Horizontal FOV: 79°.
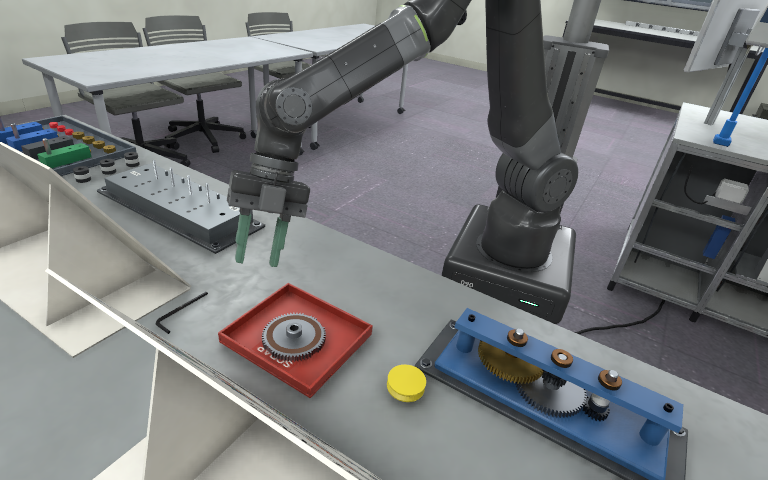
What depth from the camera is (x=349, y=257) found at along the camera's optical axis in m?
0.892

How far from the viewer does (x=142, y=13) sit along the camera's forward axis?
4251 mm

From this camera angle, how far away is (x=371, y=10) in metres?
7.167

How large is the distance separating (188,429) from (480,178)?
10.515 ft

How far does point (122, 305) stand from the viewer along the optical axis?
0.719 metres

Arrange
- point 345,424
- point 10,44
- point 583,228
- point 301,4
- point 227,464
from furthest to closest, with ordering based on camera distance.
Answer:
point 301,4, point 10,44, point 583,228, point 345,424, point 227,464

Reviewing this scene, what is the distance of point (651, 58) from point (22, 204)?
655.2 centimetres

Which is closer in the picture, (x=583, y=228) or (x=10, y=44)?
(x=583, y=228)

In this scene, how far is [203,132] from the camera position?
3.496m

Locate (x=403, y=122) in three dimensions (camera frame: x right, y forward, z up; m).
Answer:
(0.185, 4.410, 1.114)

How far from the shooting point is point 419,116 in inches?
181.79

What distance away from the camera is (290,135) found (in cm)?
64.6

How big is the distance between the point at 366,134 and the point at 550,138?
3.327m

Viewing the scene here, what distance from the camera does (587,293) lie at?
236.6cm

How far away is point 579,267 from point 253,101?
8.508 feet

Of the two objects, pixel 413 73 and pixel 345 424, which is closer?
pixel 345 424

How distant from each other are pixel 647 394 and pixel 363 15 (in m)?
7.427

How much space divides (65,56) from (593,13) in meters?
2.643

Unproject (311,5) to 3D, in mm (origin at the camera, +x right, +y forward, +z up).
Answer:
(-941, 6038, 3045)

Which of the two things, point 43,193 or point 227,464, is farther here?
point 43,193

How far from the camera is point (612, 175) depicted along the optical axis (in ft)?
12.373

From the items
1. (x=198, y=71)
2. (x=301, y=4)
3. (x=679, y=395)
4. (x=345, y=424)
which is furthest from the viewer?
(x=301, y=4)

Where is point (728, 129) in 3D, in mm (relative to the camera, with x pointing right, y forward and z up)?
(1422, 1919, 456)
